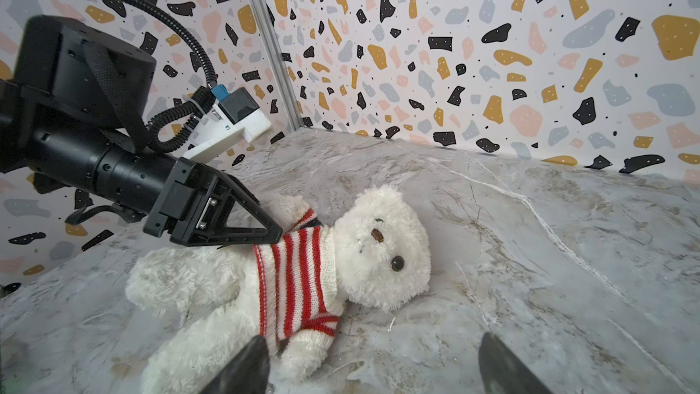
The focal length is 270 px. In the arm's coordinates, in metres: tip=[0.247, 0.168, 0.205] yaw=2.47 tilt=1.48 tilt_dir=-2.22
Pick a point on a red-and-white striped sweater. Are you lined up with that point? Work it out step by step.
Red-and-white striped sweater: pixel (295, 281)
Where the gripper would land if it went straight down: below the picture
Offset right in the picture ≈ -0.093 m
Offset up in the picture ≈ 0.132 m
Picture right, in the arm's axes = (cos(yaw), sin(yaw)) = (cos(2.47), sin(2.47)) = (-0.783, 0.622)
Picture up, in the arm's axes = (-sin(yaw), cos(yaw)) = (-0.622, -0.783)
Move = offset right × picture right + offset up × picture up = -0.093 × (-0.783, 0.622) + 0.132 × (-0.622, -0.783) = (-0.009, -0.161) m
Target = tip + move = (0.247, 0.168) + (-0.009, -0.161) = (0.238, 0.007) m
Distance to move = √((-0.009)² + (-0.161)²) = 0.161 m
Lined up (within 0.02 m)? 0.161 ≥ 0.02, so no
